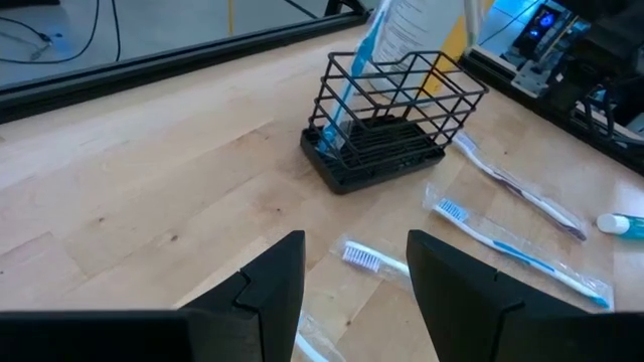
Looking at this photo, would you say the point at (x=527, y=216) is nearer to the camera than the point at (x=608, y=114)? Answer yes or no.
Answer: Yes
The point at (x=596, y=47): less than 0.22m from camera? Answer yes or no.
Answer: No
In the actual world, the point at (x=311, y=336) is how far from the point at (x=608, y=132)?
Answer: That's roughly 0.602m.
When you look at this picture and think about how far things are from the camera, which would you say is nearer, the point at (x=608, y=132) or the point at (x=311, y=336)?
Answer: The point at (x=311, y=336) is closer.
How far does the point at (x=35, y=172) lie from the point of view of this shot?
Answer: Approximately 0.231m.
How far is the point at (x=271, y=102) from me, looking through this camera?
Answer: It's about 0.368m away.
